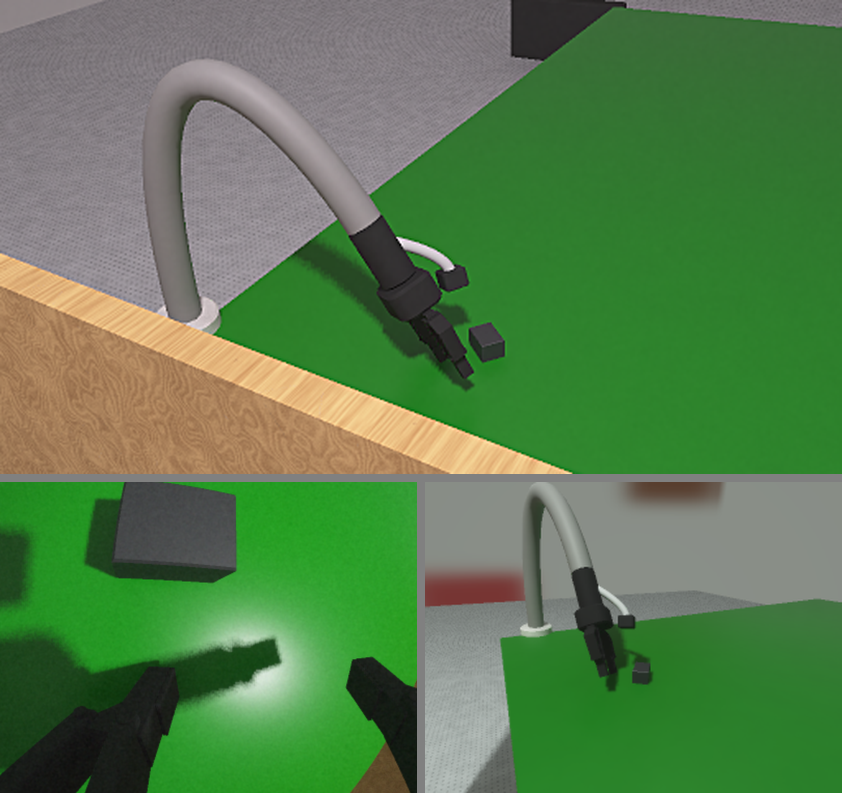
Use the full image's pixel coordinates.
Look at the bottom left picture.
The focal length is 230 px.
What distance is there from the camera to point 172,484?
0.067 m

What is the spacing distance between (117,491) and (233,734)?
12.8 cm

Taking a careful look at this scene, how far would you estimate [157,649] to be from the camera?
3.77 inches

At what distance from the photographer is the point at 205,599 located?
0.332 feet

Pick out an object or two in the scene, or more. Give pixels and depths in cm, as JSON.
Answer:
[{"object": "block", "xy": [175, 533], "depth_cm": 6.9}]

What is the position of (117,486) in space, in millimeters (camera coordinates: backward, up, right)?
(-85, 67, -44)

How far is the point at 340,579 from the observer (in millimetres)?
129

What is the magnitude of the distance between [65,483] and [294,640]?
0.140 metres

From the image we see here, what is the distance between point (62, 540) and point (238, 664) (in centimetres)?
9.7

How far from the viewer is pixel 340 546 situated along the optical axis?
128 mm

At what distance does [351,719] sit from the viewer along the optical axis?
0.139 metres

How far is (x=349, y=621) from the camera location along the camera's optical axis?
132mm

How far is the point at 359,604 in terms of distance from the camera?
136 mm

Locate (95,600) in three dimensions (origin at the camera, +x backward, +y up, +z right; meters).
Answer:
(-0.087, 0.014, -0.047)
